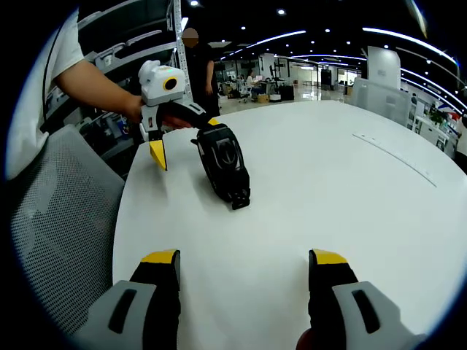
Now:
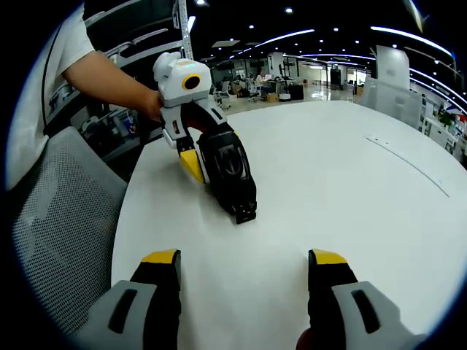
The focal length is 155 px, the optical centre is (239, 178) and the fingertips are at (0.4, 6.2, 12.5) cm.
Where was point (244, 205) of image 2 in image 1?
[238, 193]
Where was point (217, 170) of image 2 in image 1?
[214, 161]
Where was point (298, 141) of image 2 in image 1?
[289, 138]
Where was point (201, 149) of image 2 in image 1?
[200, 143]
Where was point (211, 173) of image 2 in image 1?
[209, 164]
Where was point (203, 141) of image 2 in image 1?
[201, 135]
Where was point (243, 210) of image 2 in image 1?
[238, 197]
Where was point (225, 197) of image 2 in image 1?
[222, 185]
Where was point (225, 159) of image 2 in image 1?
[222, 150]
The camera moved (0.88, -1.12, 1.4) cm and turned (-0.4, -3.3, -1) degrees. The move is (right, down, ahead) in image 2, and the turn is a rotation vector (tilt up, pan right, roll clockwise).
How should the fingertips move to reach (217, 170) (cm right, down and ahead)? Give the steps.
Match in image 1: (214, 161)
Lens distortion: small
With the camera's turn undone = (214, 161) rotated by (0.4, 3.3, 1) degrees = (223, 160)
Parallax in y = 160 - 170 = -10 px
Pixels from centre = 160 - 178 = -18 px
Depth = (focal length * move down - pixels from centre * move ahead) / parallax = (155 * (-1.12) - (-18) * 1.4) / (-10) = (-173.6 - (-25.2)) / (-10) = -148.4 / (-10) = 14.8 cm
Right of the camera = (x - centre x) * depth / focal length = (217 - 239) * 14.8 / 155 = -2.1 cm
Down from the camera = (y - centre y) * depth / focal length = (170 - 178) * 14.8 / 155 = -0.8 cm
From the fingertips = (right, down, depth) - fingertips = (-2.1, -0.8, 14.8) - (0.4, 6.2, 12.5) = (-2.5, -7.0, 2.3) cm
Between the fingers? no
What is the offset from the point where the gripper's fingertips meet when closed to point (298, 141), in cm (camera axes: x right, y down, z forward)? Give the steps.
Match in image 1: (289, 138)
Lens distortion: small
With the camera's turn undone = (289, 138) rotated by (0.4, 3.3, 1) degrees = (300, 137)
Parallax in y = 137 - 141 = -4 px, too small to triangulate
Depth ~ 31.1 cm
Right of the camera ~ 12.8 cm
Down from the camera ~ -8.0 cm
From the fingertips = (right, down, depth) - fingertips = (12.8, -8.0, 31.1) - (0.4, 6.2, 12.5) = (12.4, -14.2, 18.6) cm
Between the fingers? no
